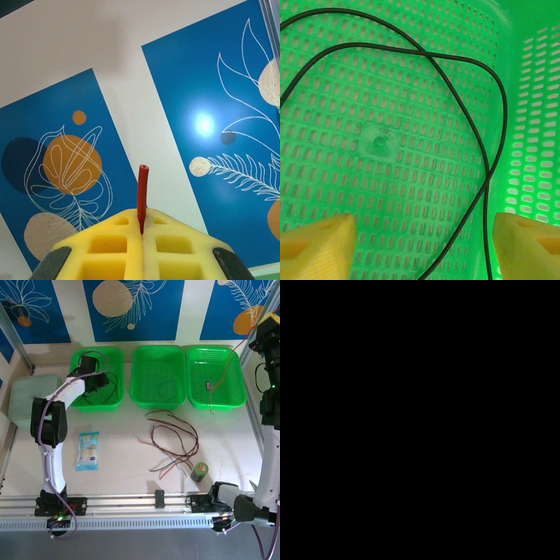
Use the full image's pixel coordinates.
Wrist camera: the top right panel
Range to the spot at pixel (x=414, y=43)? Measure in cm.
roughly 17.3 centimetres
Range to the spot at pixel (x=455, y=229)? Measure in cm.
roughly 17.1 centimetres
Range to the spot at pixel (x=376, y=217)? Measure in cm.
roughly 15.5 centimetres
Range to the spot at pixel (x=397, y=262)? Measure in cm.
roughly 15.6 centimetres
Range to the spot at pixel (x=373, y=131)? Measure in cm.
roughly 16.0 centimetres
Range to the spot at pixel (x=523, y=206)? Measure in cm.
roughly 16.2 centimetres
